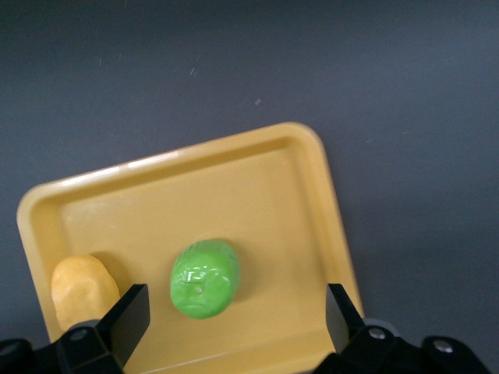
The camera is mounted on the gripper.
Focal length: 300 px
If the apple @ x=204, y=277 and the potato @ x=82, y=289 are sorted by x with reverse=False, which ends up last, the potato @ x=82, y=289 or the apple @ x=204, y=277? the apple
If I drag the potato @ x=82, y=289 straight toward the apple @ x=204, y=277, which way does it move in the image, left or right? right
